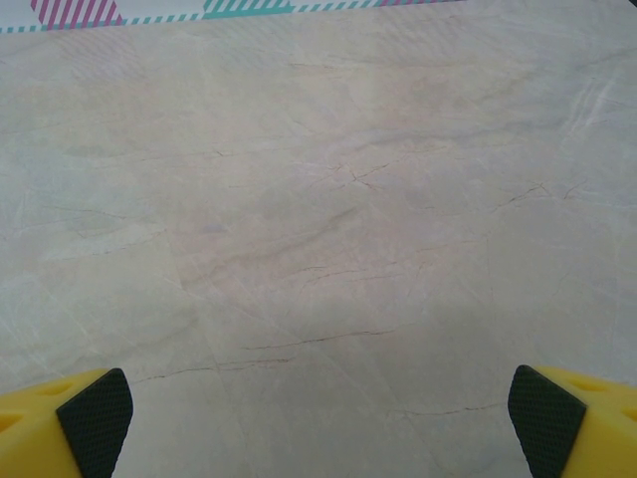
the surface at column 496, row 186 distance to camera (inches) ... 8.4
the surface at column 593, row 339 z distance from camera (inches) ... 6.3
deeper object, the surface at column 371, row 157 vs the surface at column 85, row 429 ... surface at column 371, row 157
